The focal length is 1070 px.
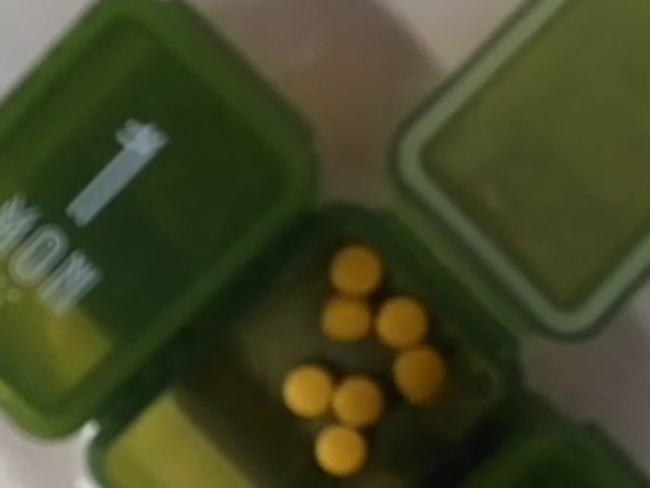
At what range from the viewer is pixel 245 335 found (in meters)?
0.105

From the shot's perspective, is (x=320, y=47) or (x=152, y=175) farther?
(x=320, y=47)

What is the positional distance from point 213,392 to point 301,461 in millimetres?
11

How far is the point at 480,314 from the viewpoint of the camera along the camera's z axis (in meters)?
0.107

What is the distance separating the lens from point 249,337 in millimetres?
105

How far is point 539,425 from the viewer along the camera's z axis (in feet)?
0.340

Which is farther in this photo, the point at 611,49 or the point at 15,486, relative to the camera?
the point at 15,486

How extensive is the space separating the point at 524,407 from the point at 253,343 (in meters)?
0.028

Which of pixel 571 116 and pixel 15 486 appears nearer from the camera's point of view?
pixel 571 116

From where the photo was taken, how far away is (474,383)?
0.107 m

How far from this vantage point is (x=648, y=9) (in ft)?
0.356

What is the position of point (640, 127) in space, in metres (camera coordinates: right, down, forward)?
(0.032, -0.012, 0.108)

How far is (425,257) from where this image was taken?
0.106 meters

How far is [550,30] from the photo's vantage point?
10.8 centimetres

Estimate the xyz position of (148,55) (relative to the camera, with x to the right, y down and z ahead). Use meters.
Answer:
(-0.017, -0.018, 0.099)

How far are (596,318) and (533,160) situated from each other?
0.057 ft

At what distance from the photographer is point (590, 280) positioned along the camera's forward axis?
0.354ft

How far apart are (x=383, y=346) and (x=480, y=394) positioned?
1.1cm

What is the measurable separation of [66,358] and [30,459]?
3.2 cm

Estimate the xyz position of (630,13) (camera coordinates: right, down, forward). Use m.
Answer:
(0.032, -0.024, 0.108)
